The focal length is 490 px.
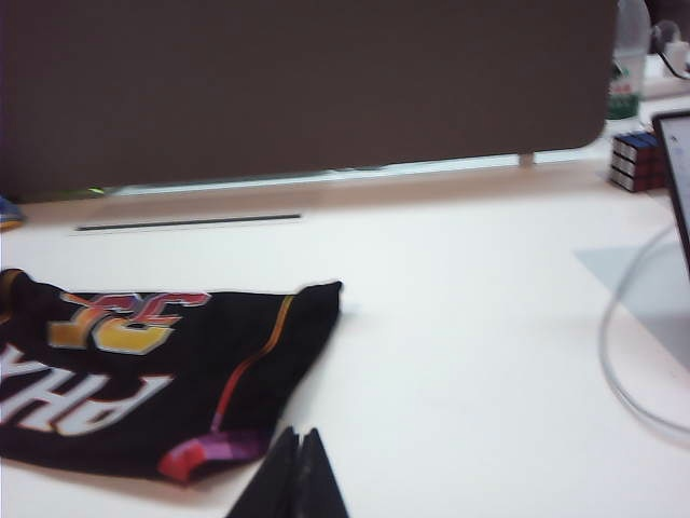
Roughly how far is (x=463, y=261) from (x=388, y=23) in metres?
0.339

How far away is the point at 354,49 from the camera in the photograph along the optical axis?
2.186 feet

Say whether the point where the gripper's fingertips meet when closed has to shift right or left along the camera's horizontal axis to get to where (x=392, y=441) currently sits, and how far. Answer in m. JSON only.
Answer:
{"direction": "right", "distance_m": 0.037}

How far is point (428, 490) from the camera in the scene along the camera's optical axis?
29.8 cm

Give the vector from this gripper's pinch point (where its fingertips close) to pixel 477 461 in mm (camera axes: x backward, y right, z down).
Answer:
(-215, 88, 91)

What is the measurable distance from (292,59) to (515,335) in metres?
0.493

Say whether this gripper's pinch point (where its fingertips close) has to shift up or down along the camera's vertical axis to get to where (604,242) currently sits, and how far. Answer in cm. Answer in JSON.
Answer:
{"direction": "up", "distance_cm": 5.3}

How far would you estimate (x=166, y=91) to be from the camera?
0.750 metres

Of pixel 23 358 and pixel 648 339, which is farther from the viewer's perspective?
pixel 23 358

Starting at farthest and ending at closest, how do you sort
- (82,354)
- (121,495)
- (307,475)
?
1. (82,354)
2. (121,495)
3. (307,475)

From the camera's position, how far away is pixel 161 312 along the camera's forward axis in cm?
50.2

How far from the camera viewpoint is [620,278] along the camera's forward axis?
45.4cm

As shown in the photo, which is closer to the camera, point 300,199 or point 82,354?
point 82,354

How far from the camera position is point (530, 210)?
1.971 ft

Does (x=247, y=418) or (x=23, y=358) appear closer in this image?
(x=247, y=418)

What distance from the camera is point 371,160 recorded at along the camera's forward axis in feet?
2.474

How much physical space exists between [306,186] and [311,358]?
0.433 m

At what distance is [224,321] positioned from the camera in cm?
46.5

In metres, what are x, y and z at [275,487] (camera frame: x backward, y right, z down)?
(-0.080, -0.012, 0.037)

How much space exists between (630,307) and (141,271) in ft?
1.745

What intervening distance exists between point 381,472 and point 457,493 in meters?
0.049

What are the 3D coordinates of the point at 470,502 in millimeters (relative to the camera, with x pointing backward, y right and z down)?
(-288, 70, 143)

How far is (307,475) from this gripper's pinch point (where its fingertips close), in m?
0.012

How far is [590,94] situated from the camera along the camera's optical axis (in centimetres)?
64.8

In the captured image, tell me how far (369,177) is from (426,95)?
158mm

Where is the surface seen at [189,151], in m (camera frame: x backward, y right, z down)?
(-0.802, -0.264, -0.173)

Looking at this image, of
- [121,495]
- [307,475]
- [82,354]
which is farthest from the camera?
[82,354]
